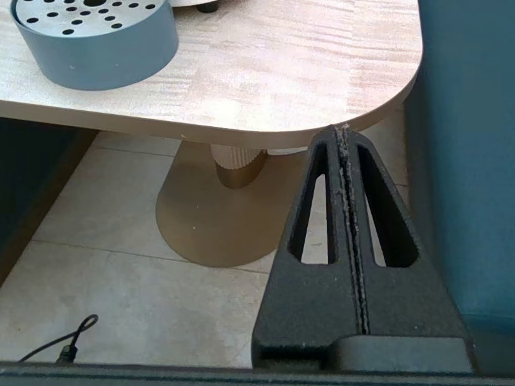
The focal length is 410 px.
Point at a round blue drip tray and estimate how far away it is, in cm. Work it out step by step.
Location: (95, 25)
Edges: (26, 42), (171, 10)
Apparent span = √((171 − 26)² + (42 − 10)²) = 148 px
Physical span ≈ 11.1 cm
Distance = focal length × physical span / apparent span = 410 × 11.1 / 148 = 30.8 cm
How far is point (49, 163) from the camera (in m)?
1.027
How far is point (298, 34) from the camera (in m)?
0.396
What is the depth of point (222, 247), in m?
1.025
